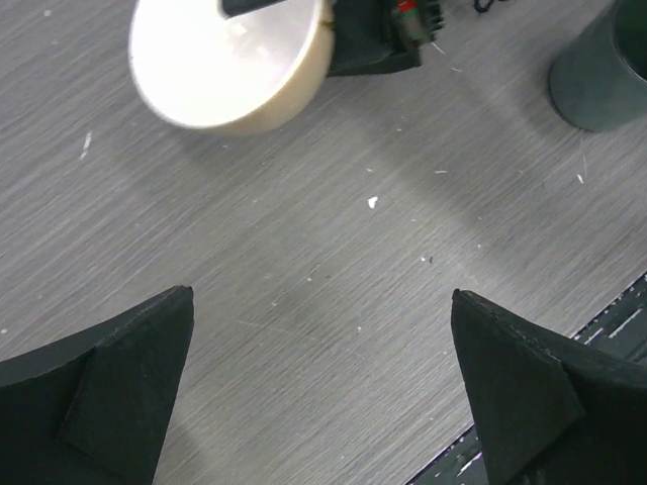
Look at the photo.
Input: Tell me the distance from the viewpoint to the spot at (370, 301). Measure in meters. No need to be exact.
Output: 0.35 m, roughly.
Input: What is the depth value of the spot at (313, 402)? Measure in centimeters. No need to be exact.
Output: 34 cm or so.
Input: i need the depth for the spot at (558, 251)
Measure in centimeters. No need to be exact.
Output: About 37 cm from the camera.
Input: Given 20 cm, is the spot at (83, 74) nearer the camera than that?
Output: No
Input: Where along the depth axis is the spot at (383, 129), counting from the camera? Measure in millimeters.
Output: 373 mm.
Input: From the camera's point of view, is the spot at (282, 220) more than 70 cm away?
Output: No
